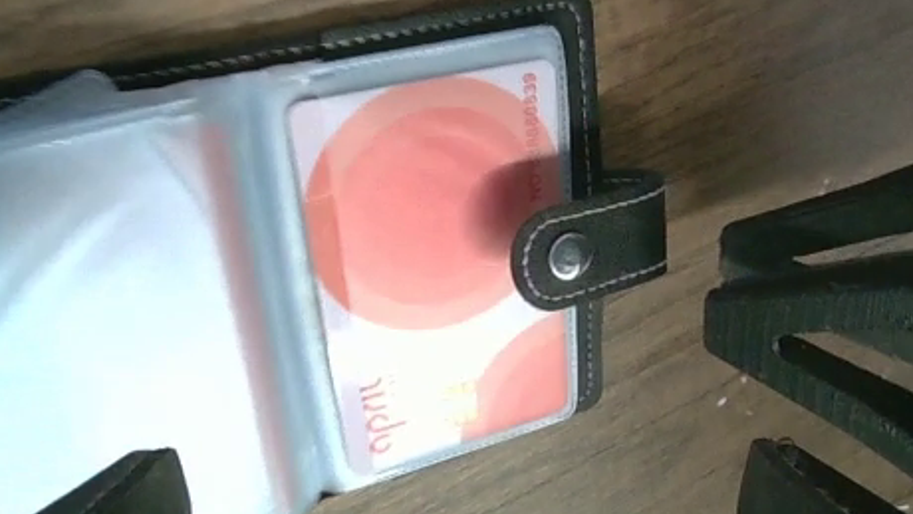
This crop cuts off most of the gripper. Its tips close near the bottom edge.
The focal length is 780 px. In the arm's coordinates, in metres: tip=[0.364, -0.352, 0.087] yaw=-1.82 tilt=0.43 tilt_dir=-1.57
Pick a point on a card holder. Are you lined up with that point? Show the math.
Card holder: at (330, 128)
Spot straight below the gripper: (327, 285)
Gap right in the picture ≈ 0.003 m
Gap up in the picture ≈ 0.032 m
Picture right, in the arm's axes = (cos(yaw), sin(yaw)) = (cos(-1.82), sin(-1.82)) = (-0.247, -0.969)
Picture up, in the arm's axes = (-sin(yaw), cos(yaw)) = (0.969, -0.247)
Move = gap right × picture right + gap up × picture up = 0.003 × (-0.247, -0.969) + 0.032 × (0.969, -0.247) = (0.030, -0.011) m
Goal = tip + move = (0.364, -0.352) + (0.030, -0.011) = (0.394, -0.363) m
Distance to move = √(0.030² + (-0.011)²) = 0.032 m
Lined up (within 0.02 m)? 0.032 ≥ 0.02, so no
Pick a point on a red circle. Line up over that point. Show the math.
Red circle: at (427, 181)
Spot straight below the gripper: (327, 285)
Gap right in the picture ≈ 0.022 m
Gap up in the picture ≈ 0.019 m
Picture right, in the arm's axes = (cos(yaw), sin(yaw)) = (cos(-1.82), sin(-1.82)) = (-0.247, -0.969)
Picture up, in the arm's axes = (-sin(yaw), cos(yaw)) = (0.969, -0.247)
Move = gap right × picture right + gap up × picture up = 0.022 × (-0.247, -0.969) + 0.019 × (0.969, -0.247) = (0.013, -0.026) m
Goal = tip + move = (0.364, -0.352) + (0.013, -0.026) = (0.377, -0.378) m
Distance to move = √(0.013² + (-0.026)²) = 0.029 m
Lined up already (within 0.02 m)? 0.029 ≥ 0.02, so no
